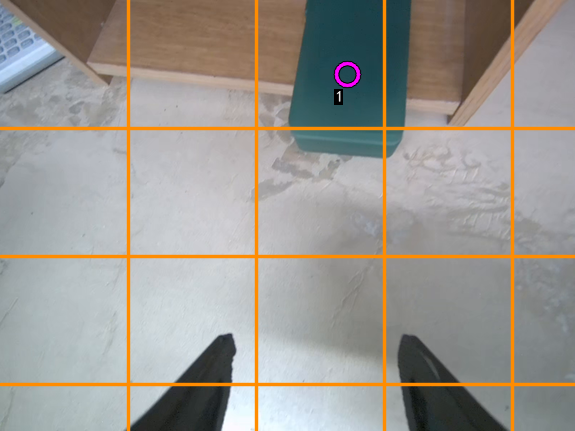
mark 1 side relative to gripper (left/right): right
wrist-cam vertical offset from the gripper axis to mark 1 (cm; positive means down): -9.4
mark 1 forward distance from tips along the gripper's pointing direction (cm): 11.4
